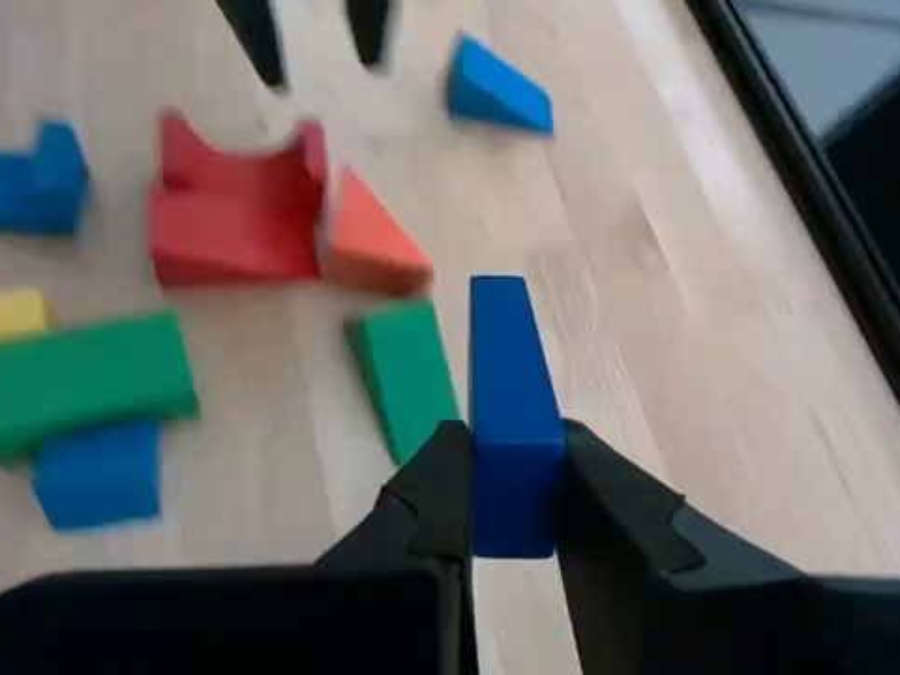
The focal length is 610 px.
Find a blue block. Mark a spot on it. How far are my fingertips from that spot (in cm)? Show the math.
Where the fingertips would meet: pixel (528, 443), depth ≈ 10.9 cm
Blue block: pixel (510, 422), depth ≈ 9.4 cm
Forward = object depth − fingertip depth = 9.4 − 10.9 = -1.5 cm
Right of the fingertips ≈ -0.4 cm
Down from the fingertips ≈ -0.6 cm
Straight-line distance = √(forward² + right² + down²) = √((-1.5)² + (-0.4)² + (-0.6)²) = 1.7 cm
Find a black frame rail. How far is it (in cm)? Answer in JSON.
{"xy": [839, 225], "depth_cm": 34.0}
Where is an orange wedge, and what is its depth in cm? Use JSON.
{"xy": [374, 240], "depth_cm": 22.8}
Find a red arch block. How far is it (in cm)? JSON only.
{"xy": [235, 209], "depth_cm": 23.3}
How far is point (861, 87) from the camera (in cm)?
204.3
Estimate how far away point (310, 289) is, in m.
0.244
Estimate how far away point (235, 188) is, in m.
0.239
